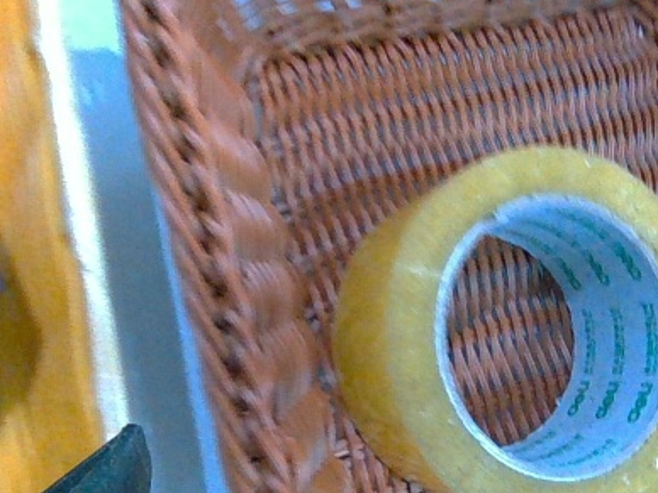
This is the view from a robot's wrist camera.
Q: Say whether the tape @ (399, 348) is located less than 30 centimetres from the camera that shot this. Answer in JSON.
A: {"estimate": true}
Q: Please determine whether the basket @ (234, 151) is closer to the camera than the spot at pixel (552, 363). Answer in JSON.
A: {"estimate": true}
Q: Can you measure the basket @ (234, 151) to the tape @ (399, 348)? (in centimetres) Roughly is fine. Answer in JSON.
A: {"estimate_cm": 7}
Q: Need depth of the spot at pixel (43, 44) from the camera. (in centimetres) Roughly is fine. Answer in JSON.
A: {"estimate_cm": 17}
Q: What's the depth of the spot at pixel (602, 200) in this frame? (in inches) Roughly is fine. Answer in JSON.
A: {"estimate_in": 8}
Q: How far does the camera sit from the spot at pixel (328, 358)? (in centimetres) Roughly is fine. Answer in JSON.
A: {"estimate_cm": 22}
